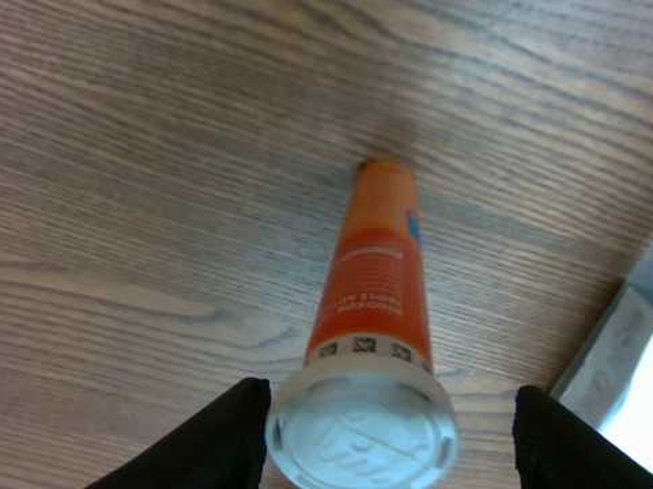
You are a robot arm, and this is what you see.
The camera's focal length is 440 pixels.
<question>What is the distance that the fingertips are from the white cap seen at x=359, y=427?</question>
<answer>Around 0.017 m to the white cap seen at x=359, y=427.</answer>
